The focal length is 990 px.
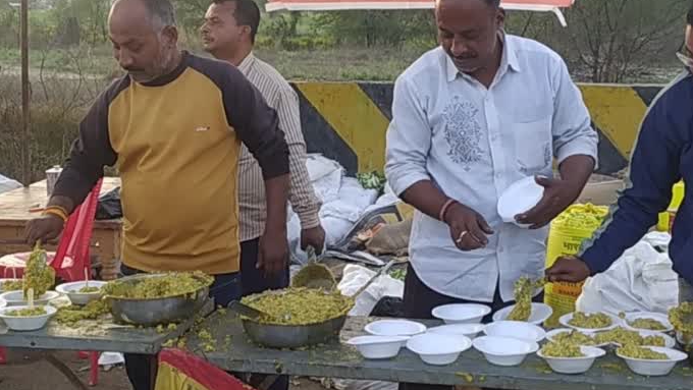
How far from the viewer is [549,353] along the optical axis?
244cm

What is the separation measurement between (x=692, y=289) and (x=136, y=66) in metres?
1.85

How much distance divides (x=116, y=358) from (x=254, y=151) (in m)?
2.48

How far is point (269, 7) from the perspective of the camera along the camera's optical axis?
6.93 meters

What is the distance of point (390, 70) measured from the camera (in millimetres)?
13589

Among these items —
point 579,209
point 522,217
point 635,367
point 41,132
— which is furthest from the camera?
point 41,132

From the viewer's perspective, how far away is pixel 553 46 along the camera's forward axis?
11797 millimetres

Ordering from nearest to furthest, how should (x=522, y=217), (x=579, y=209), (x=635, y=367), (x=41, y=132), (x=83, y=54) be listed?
(x=635, y=367) < (x=522, y=217) < (x=579, y=209) < (x=41, y=132) < (x=83, y=54)

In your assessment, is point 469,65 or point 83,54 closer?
point 469,65

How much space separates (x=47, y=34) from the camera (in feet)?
47.4

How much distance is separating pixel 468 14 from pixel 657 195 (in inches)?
32.2

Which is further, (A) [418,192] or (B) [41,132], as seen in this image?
(B) [41,132]

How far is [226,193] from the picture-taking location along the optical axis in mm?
3302

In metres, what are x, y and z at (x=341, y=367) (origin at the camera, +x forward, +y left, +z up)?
(2.50, 0.01, -0.44)

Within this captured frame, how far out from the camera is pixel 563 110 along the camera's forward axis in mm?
3185

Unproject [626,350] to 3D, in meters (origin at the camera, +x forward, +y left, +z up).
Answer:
(2.48, -0.70, -0.39)

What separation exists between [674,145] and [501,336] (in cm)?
81

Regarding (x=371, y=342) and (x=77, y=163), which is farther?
(x=77, y=163)

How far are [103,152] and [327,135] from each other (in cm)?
419

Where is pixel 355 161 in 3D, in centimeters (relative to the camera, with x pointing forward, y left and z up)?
(750, -7, 25)

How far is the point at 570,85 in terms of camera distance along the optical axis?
10.5 feet

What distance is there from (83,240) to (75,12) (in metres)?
12.8

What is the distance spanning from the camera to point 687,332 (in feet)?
8.15
